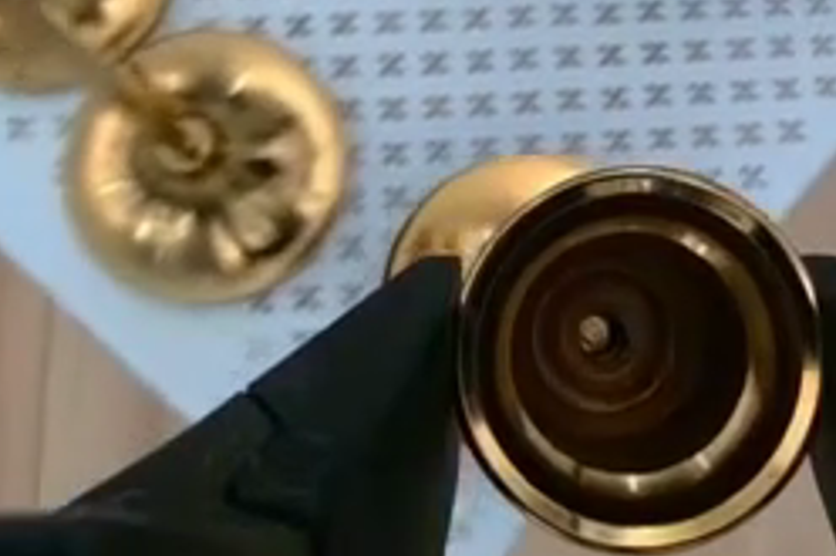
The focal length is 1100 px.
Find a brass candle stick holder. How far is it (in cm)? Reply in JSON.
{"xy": [642, 379], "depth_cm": 10.6}
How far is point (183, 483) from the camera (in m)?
0.063
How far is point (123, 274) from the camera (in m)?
0.256
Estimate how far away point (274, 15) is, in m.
0.278
